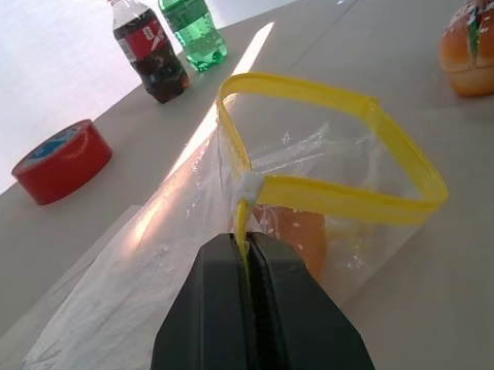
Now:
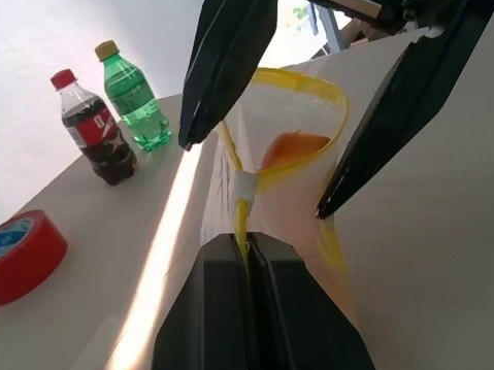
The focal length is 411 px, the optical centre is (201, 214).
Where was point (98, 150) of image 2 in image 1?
[147, 64]
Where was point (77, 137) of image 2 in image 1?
[128, 51]
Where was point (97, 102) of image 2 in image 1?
[147, 13]
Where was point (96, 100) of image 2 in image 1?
[146, 11]
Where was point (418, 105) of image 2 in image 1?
moved
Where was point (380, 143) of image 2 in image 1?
moved
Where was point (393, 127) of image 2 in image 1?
moved
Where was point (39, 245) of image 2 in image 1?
[83, 150]
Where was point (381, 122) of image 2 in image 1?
moved
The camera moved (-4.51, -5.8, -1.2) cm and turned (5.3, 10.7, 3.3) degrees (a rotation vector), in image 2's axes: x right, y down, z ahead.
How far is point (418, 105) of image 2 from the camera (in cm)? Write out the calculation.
Match in image 1: it moved, so can't triangulate
Estimated depth ≈ 12.4 cm
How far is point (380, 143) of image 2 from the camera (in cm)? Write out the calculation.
Match in image 1: it moved, so can't triangulate
Estimated depth ≈ 12.7 cm
